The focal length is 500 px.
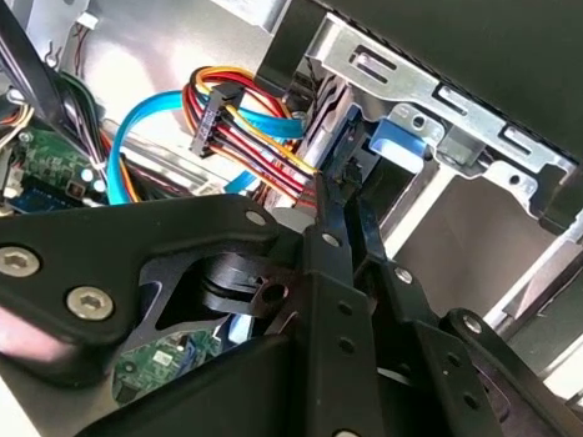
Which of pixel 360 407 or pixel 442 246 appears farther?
pixel 442 246

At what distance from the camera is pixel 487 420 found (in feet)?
0.259

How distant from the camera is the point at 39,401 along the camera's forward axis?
0.214 feet

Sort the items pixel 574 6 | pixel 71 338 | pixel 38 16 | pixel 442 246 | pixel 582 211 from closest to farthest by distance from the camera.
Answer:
pixel 71 338, pixel 574 6, pixel 582 211, pixel 38 16, pixel 442 246

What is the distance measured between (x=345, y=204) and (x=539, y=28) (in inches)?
2.73

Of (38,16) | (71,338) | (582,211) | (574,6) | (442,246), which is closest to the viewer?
(71,338)

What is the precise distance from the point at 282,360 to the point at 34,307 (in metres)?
0.039

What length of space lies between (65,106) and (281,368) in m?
0.200

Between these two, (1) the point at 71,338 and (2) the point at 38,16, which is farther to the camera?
(2) the point at 38,16

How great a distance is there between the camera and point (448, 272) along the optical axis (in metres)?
0.250

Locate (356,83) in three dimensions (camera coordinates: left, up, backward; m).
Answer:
(-0.017, 0.036, -0.134)

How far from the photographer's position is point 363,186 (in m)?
0.164

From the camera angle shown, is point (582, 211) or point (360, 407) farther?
point (582, 211)

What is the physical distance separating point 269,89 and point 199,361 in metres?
0.275

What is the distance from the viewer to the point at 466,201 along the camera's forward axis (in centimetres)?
26.9

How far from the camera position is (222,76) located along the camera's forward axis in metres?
0.177

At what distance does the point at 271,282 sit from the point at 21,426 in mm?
62

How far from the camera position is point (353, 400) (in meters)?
0.071

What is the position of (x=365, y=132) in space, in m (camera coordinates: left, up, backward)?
(-0.023, 0.027, -0.155)

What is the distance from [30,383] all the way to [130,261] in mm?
24

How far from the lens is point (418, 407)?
3.33 inches

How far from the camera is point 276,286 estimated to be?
11.6 cm

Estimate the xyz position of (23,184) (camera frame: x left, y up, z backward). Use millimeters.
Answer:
(169, 22, -315)
